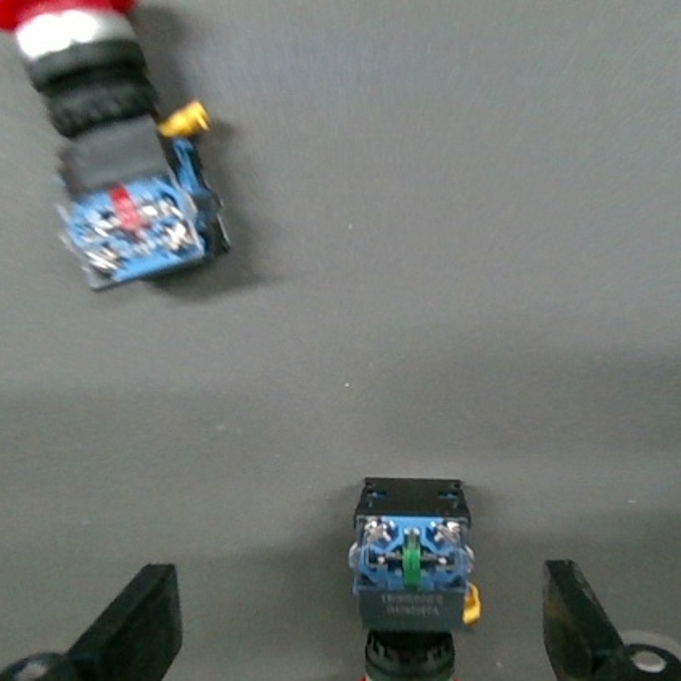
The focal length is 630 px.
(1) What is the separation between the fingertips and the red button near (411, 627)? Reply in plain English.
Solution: The straight-line distance between the gripper tips and the red button near (411, 627) is 31 millimeters.
